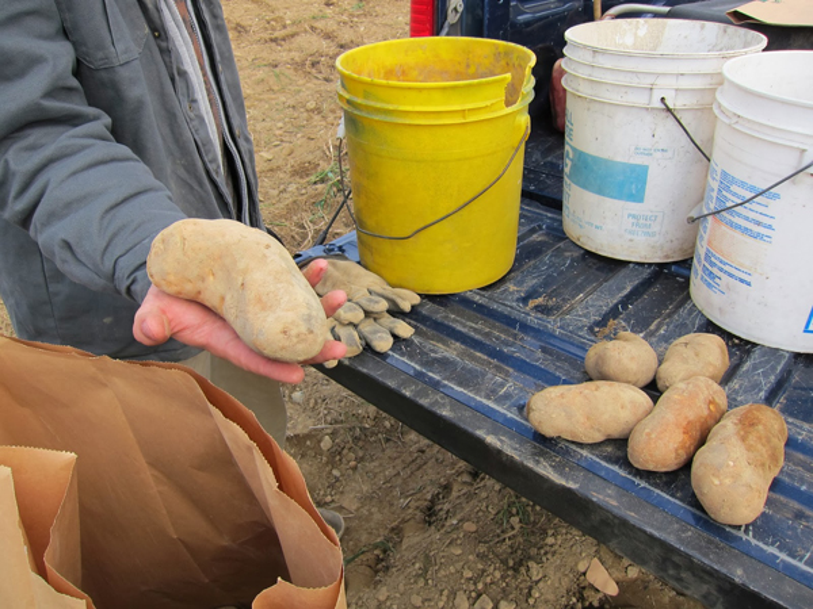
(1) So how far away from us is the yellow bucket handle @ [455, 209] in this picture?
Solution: Somewhere near 55.5 in.
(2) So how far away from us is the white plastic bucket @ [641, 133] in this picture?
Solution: Somewhere near 54.9 in.
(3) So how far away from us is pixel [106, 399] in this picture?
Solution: Somewhere near 38.6 in.
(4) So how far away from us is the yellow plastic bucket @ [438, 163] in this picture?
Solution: Somewhere near 53.8 in.
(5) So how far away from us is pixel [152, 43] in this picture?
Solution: Somewhere near 47.2 in.
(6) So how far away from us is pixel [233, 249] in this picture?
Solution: Somewhere near 44.2 in.
